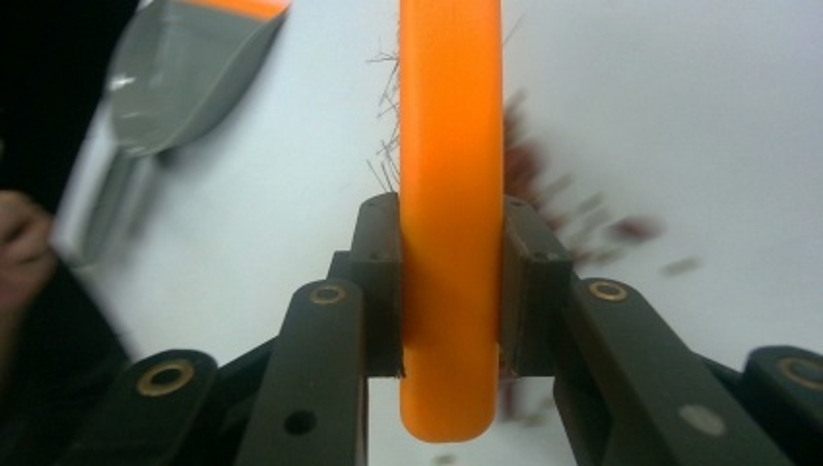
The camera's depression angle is 56°.
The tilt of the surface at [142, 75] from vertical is 45°.
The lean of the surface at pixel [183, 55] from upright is 88°.
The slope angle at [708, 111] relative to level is 0°.
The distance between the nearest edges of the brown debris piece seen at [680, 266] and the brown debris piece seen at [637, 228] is 1.1 cm.
